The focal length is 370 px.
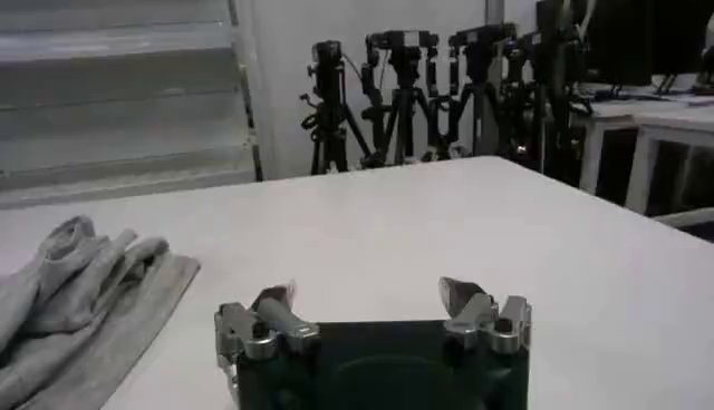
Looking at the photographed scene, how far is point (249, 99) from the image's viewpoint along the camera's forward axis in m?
0.893

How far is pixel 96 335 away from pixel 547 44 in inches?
57.63

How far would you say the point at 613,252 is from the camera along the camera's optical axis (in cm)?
34.9

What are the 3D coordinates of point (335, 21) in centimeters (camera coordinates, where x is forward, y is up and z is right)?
(153.1, 79.3, -10.9)

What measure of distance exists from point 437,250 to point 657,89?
1.810 meters

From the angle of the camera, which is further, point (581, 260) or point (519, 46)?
point (519, 46)

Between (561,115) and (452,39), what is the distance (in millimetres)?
472

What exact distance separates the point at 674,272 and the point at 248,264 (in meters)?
0.392

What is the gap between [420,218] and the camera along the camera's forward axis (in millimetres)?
464

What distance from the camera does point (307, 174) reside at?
165.9 centimetres

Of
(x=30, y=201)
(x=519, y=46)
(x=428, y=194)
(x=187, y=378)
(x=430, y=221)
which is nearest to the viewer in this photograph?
(x=187, y=378)

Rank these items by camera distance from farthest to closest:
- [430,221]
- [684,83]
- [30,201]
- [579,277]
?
[684,83] > [30,201] > [430,221] > [579,277]

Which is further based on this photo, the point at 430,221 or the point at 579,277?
the point at 430,221

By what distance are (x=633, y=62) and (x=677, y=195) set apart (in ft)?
4.020

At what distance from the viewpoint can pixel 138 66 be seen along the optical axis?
1.235 meters

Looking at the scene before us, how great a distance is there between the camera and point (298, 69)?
1533mm

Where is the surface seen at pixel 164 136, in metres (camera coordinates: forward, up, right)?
(1.319, 0.272, -0.707)

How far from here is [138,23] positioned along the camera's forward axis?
1239 mm

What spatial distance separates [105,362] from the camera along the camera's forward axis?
257 mm

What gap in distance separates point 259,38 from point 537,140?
1137 mm

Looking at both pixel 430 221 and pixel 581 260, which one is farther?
pixel 430 221

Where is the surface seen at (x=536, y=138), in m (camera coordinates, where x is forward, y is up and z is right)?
(1.342, 0.268, 0.638)

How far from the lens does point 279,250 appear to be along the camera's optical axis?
1.356ft
